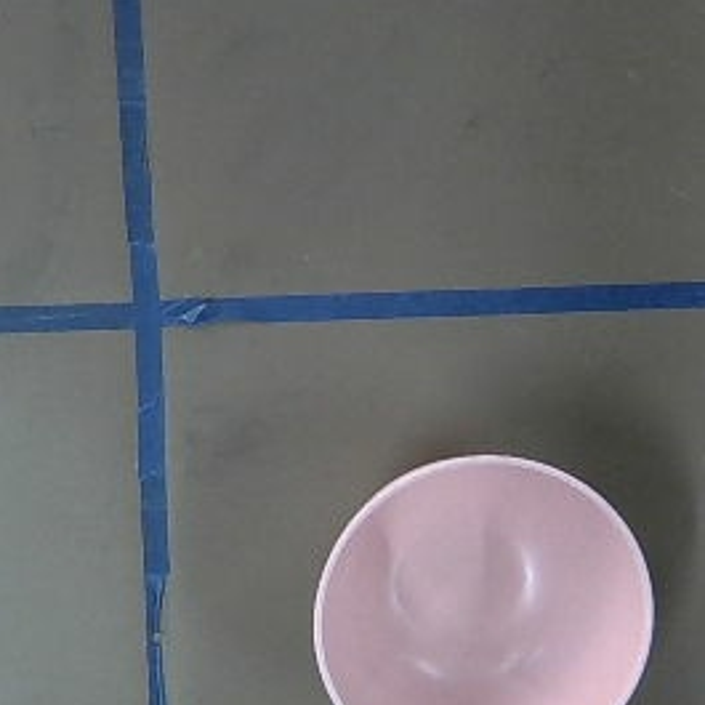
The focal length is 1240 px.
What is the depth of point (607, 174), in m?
0.457
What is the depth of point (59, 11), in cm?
43.9
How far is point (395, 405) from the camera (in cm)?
47.1
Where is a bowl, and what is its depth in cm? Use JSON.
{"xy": [485, 591], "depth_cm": 48.2}
